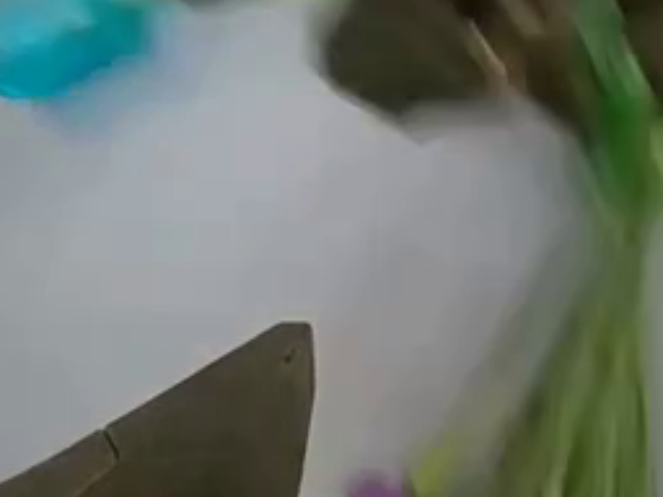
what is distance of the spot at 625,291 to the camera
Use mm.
312 millimeters
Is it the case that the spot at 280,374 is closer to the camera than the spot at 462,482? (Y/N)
Y
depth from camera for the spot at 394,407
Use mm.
377 millimeters
